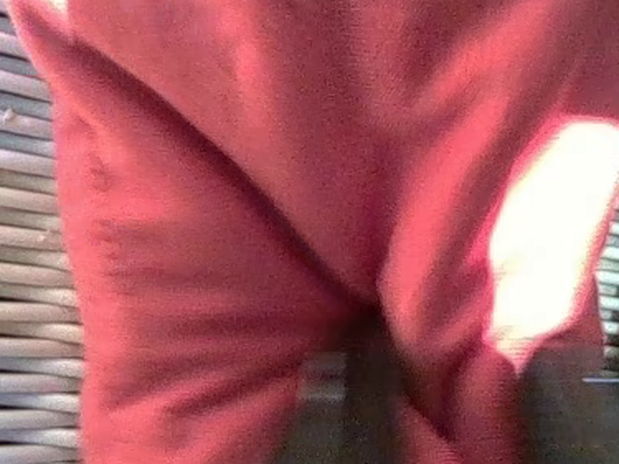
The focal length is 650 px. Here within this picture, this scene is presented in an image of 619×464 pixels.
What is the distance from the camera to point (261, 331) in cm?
9.5

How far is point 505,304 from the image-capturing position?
0.096m

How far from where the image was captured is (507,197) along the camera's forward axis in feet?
0.310

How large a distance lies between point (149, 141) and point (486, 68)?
4.8 cm

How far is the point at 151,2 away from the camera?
0.292ft

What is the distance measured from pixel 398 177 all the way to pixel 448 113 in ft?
0.038

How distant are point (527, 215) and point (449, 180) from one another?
1.5cm

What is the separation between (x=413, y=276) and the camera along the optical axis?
0.303 ft

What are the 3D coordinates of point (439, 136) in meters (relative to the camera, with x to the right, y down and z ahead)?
(0.019, -0.014, 0.093)

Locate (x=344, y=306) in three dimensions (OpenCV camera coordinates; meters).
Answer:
(0.005, 0.011, 0.100)

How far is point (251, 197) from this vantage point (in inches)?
3.68

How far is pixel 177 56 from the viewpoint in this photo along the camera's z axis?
0.090m

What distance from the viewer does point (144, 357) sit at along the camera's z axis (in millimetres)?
94

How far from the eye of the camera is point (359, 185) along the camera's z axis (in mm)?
94

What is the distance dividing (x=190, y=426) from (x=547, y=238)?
0.060 m

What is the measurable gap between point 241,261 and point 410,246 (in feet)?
0.079

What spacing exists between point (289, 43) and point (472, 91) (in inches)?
1.05

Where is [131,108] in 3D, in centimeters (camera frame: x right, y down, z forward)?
(-2.4, -1.7, 9.3)
